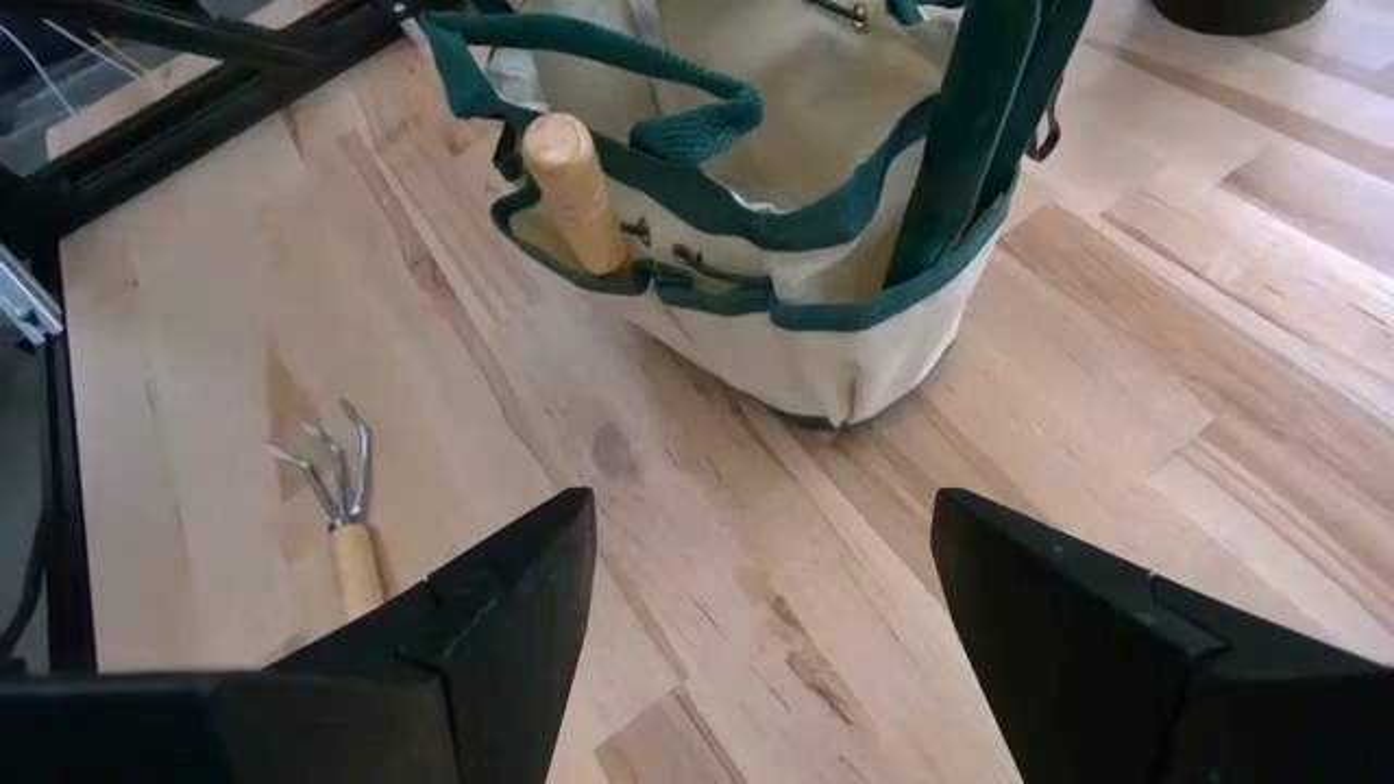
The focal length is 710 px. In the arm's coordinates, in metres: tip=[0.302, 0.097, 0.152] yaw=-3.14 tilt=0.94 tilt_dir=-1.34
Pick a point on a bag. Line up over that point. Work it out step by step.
Bag: at (848, 305)
Spot straight below the gripper: (882, 685)
Offset right in the image: about 0.010 m (as if seen from straight overhead; perspective puts the point's pixel left of the landing spot)
Offset up in the image: about 0.089 m
Image right, in the arm's axes = (cos(yaw), sin(yaw)) = (cos(-3.14), sin(-3.14)) = (-1.000, -0.002)
Image up, in the arm's axes = (-sin(yaw), cos(yaw)) = (0.002, -1.000)
Move = offset right * image right + offset up * image up = 0.010 * (-1.000, -0.002) + 0.089 * (0.002, -1.000) = (-0.010, -0.089) m
Goal = tip + move = (0.302, 0.097) + (-0.010, -0.089) = (0.292, 0.008) m
Length of the move = sqrt((-0.010)^2 + (-0.089)^2) = 0.090 m
Lined up before moving (within 0.02 m)? 0.090 >= 0.02, so no
